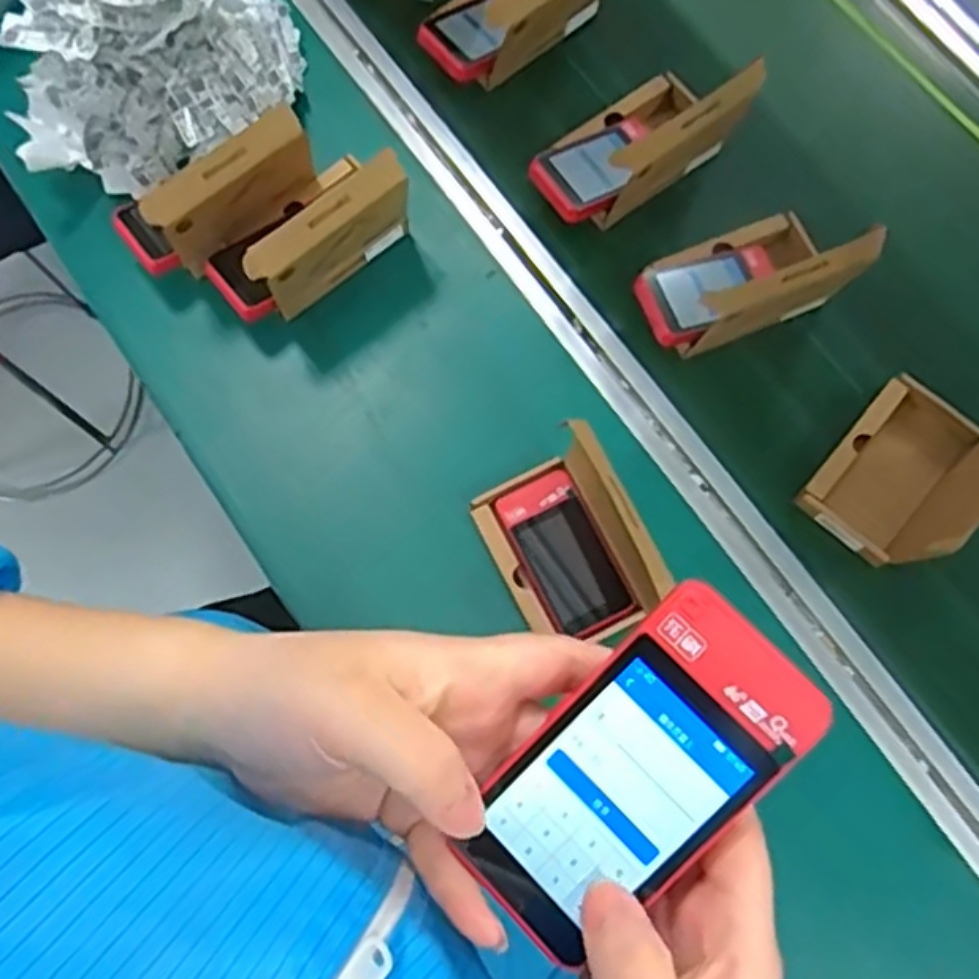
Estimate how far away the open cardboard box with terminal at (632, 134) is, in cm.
74.4
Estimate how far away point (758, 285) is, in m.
0.661
